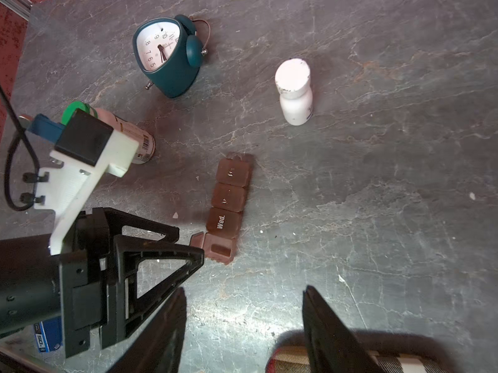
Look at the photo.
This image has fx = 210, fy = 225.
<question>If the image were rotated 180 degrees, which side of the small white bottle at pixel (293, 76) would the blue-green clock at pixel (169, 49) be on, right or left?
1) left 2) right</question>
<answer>2</answer>
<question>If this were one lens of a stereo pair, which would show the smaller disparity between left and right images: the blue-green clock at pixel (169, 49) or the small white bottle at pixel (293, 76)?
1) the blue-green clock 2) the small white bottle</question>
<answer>1</answer>
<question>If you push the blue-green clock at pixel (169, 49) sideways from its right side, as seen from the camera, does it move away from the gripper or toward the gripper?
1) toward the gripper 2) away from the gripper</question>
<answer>2</answer>
